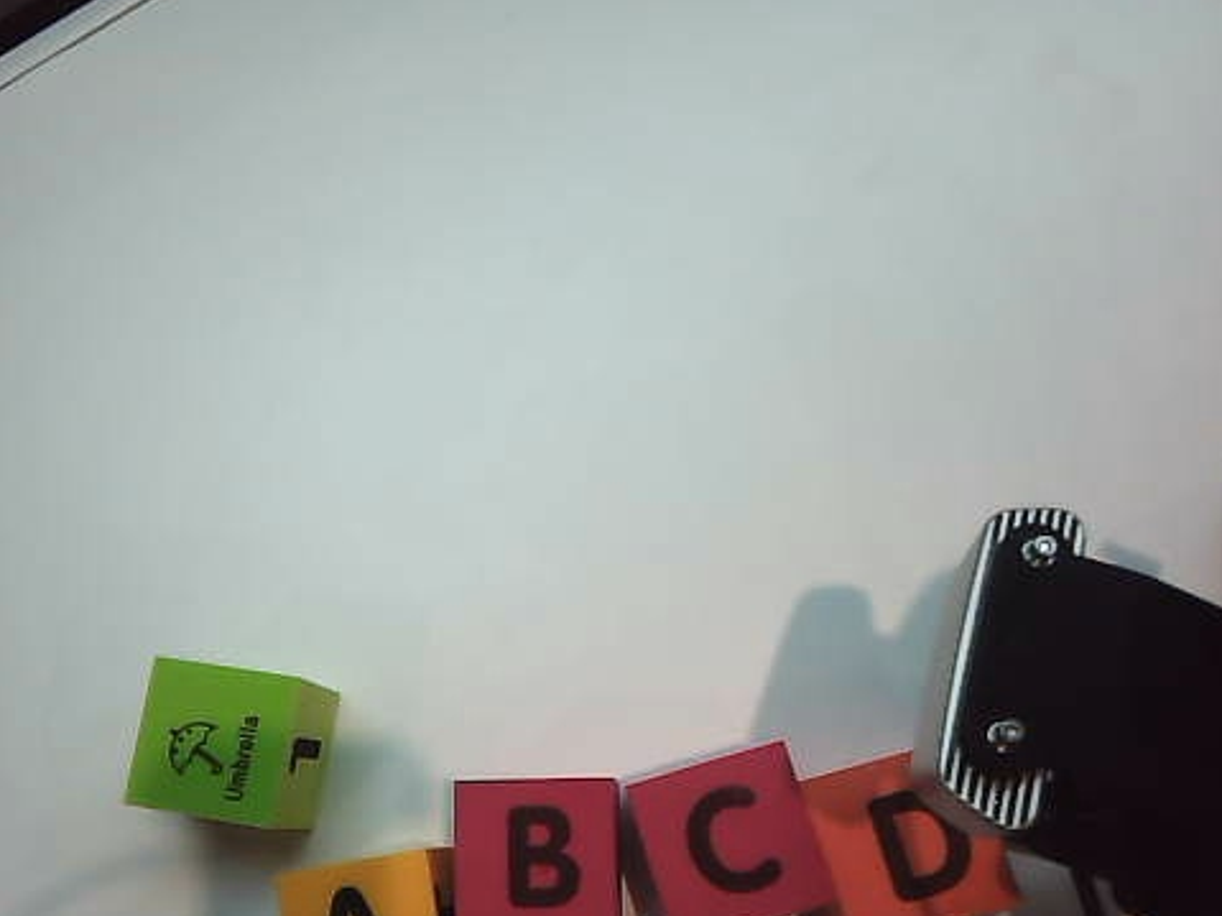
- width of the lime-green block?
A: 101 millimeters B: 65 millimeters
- B
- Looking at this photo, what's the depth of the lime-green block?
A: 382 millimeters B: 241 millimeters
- A
